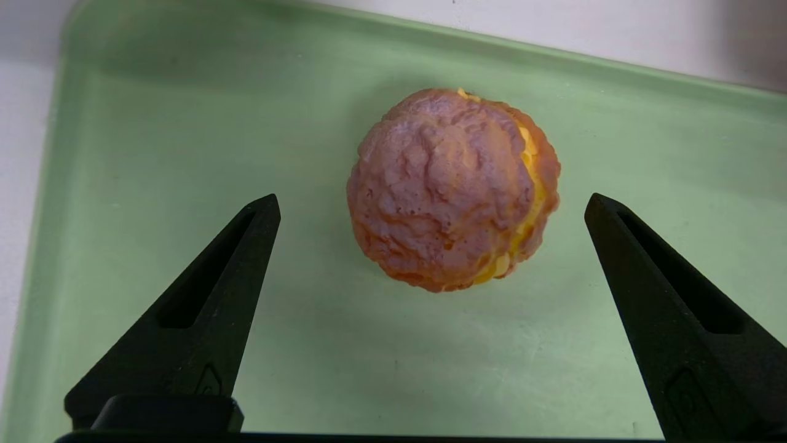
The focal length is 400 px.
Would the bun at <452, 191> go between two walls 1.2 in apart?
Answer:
no
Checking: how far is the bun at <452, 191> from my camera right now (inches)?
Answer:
4.6 in
